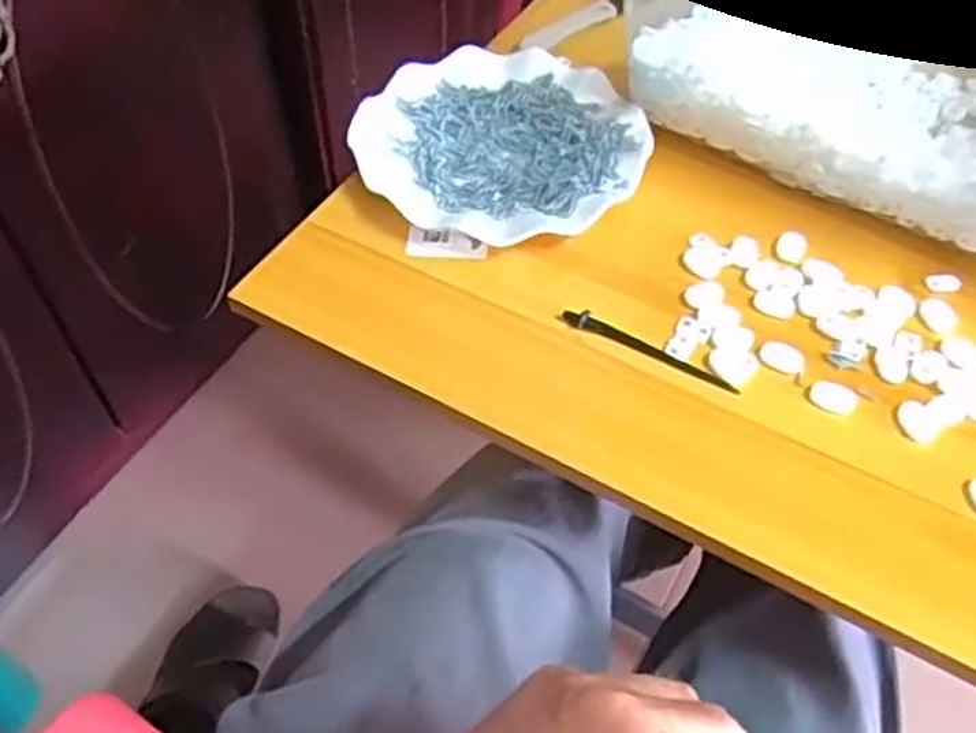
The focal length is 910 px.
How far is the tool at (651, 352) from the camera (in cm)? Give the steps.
Edge pixels: (559, 316), (739, 391)
Physical size parallel to the image plane: about 11.0 cm
Size in pixels = sqrt((739 - 559)^2 + (391 - 316)^2) = 195 px
Distance = focal length * physical size / size in pixels = 910 * 11.0 / 195 = 51.3 cm
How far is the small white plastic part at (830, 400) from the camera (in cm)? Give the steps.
Edge pixels: (808, 389), (857, 406)
Physical size parallel to the image plane: about 2.8 cm
Size in pixels = sqrt((857 - 808)^2 + (406 - 389)^2) = 52 px
Distance = focal length * physical size / size in pixels = 910 * 2.8 / 52 = 49.0 cm
